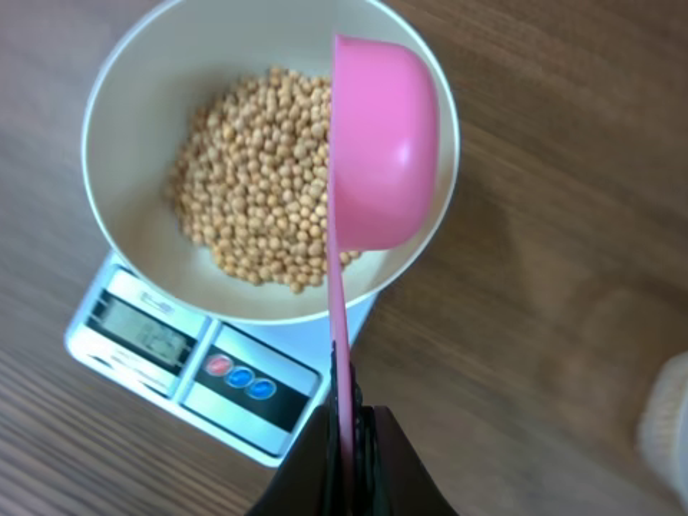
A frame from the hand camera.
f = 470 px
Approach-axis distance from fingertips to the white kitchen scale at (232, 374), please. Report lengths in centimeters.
Approximately 14.4 cm.
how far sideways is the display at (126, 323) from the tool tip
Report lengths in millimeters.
135 mm to the left.
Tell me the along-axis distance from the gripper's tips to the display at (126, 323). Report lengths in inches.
Approximately 6.3 in.
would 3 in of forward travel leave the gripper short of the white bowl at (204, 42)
Yes.
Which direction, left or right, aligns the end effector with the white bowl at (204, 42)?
Left.
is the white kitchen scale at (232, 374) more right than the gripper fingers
No.
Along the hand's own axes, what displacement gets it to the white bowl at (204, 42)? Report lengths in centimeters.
7.9 cm to the left, 7.3 cm up and 19.1 cm forward.
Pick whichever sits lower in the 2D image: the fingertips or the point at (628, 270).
The fingertips.
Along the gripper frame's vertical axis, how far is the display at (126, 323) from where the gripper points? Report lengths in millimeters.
78 mm down.
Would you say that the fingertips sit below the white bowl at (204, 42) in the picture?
Yes.
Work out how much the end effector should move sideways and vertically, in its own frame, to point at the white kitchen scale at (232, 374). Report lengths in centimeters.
7.1 cm to the left and 10.2 cm down.
